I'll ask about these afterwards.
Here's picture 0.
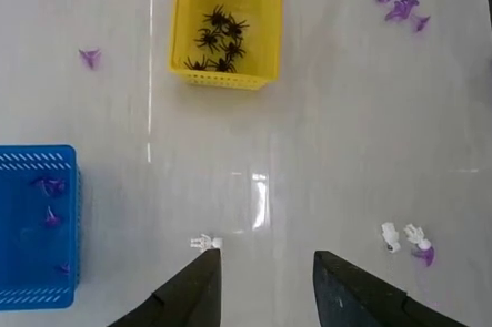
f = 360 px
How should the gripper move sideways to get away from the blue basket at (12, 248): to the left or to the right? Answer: right
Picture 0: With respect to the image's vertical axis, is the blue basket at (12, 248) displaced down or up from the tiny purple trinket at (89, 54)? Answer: down
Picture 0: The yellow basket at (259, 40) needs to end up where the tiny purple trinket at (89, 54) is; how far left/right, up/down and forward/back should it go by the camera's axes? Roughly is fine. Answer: 19 cm left, 2 cm down and 2 cm back
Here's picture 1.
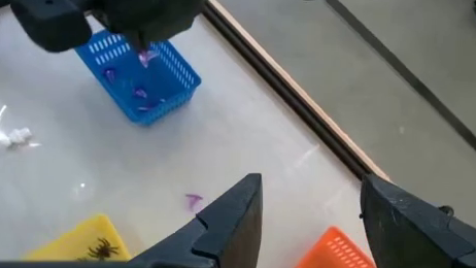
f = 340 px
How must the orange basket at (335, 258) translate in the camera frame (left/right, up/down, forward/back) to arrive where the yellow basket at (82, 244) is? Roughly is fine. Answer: 31 cm left, 4 cm up and 8 cm back
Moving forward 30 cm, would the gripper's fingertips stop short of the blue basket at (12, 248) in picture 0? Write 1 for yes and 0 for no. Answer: 0
